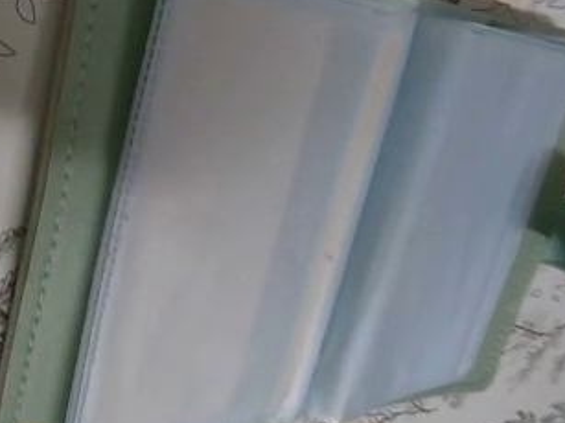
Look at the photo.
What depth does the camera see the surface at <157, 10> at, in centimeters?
I'd estimate 11.0 cm.

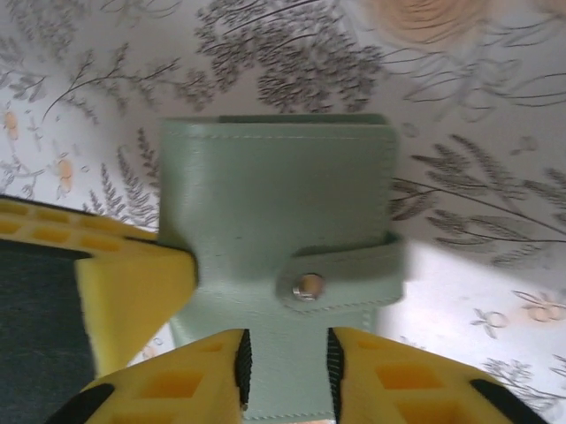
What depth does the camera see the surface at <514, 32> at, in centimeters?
I'd estimate 9.8 cm.

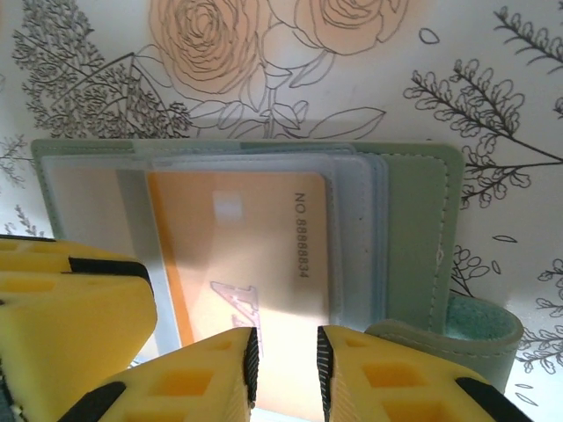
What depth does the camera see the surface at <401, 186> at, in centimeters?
I'd estimate 8.1 cm.

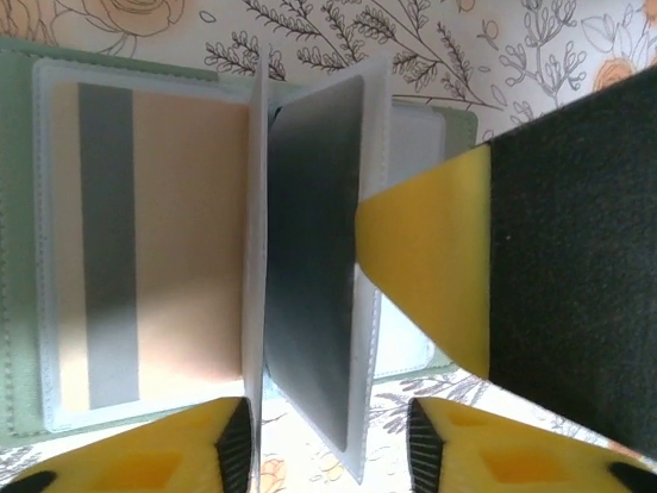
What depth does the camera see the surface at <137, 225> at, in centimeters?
I'd estimate 13.0 cm.

